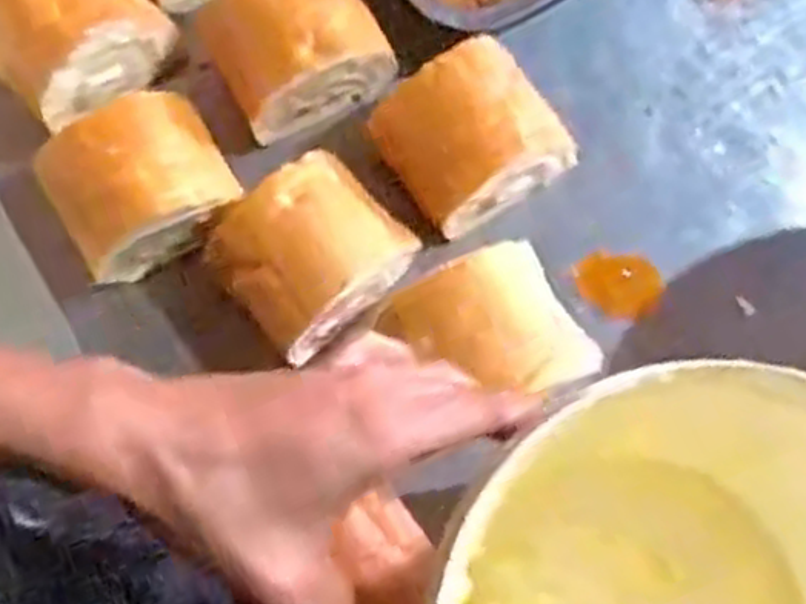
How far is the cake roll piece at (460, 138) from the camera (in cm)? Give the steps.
Opposite edges: (420, 67), (519, 201)
Real size ≈ 8.8 cm
Size in pixels = √((519 - 420)² + (201 - 67)²) = 167 px
Focal length ≈ 1050 px
Depth = focal length × real size / size in pixels = 1050 × 8.8 / 167 = 55.3 cm
